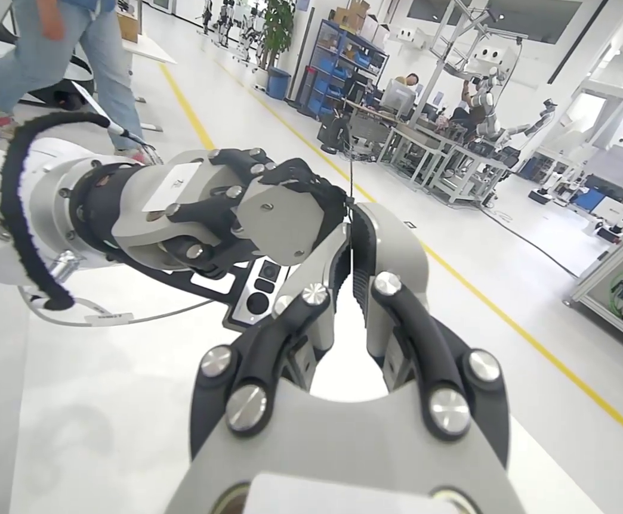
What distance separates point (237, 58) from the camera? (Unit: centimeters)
583.4
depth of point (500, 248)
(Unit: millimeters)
3019
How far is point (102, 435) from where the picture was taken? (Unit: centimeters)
33.7
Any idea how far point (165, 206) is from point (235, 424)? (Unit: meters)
0.129
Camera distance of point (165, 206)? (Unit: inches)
6.1
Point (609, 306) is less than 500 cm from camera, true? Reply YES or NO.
YES
